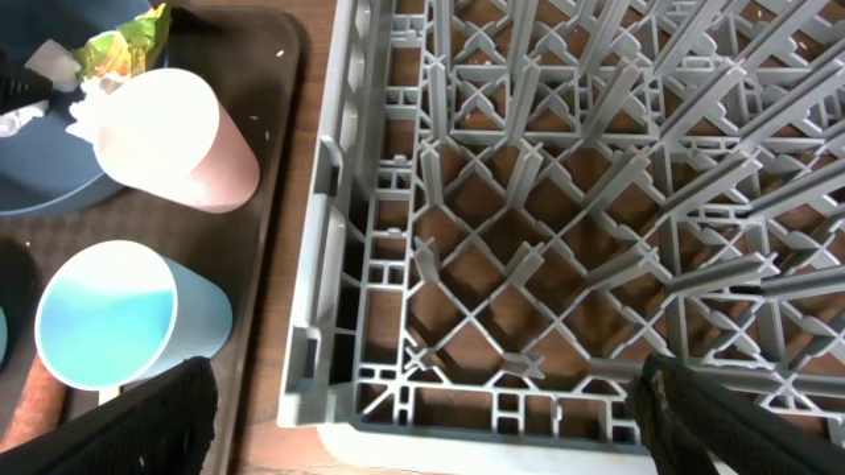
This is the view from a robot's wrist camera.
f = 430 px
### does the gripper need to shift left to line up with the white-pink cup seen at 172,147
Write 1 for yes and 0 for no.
1

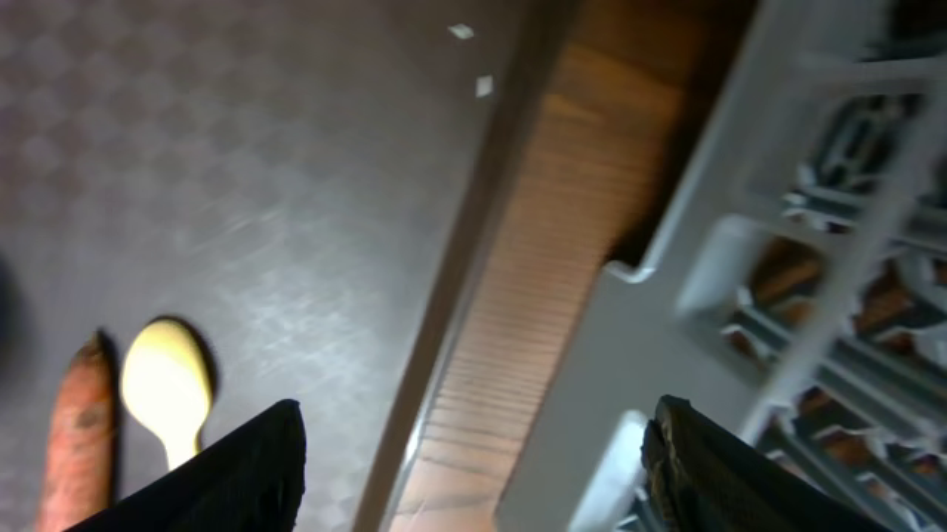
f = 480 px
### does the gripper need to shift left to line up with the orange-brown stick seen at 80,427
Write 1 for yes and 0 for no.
1

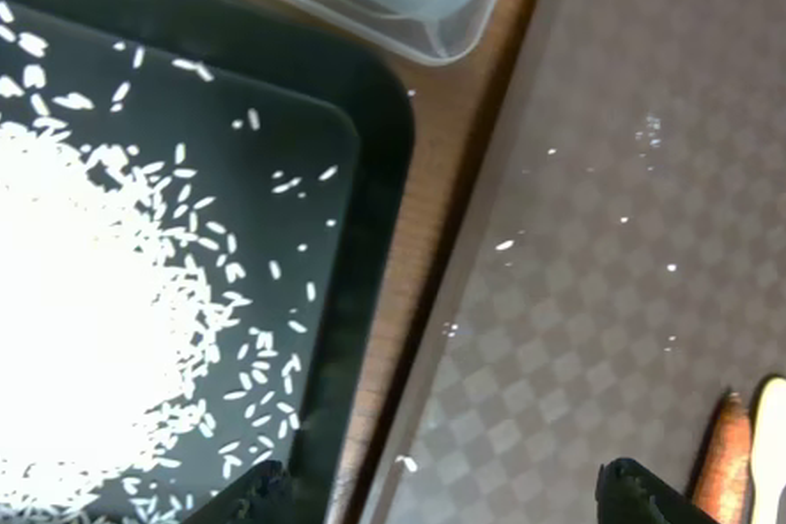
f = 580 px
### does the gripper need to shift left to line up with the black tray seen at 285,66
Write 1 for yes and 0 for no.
1

